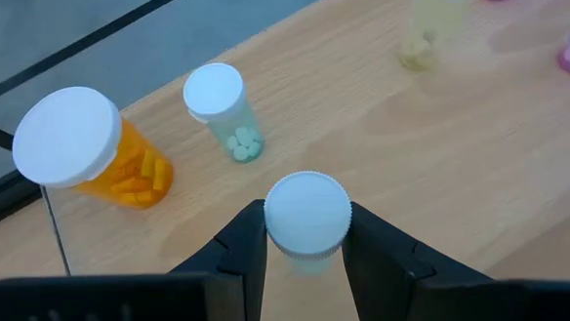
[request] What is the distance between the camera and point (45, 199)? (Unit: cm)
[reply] 19.3 cm
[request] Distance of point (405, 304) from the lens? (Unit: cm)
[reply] 6.4 cm
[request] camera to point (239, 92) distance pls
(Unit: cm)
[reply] 13.4 cm
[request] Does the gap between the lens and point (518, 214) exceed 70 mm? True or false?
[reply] true
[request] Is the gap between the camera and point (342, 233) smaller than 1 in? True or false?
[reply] false
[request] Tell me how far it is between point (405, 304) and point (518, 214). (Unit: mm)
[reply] 136 mm
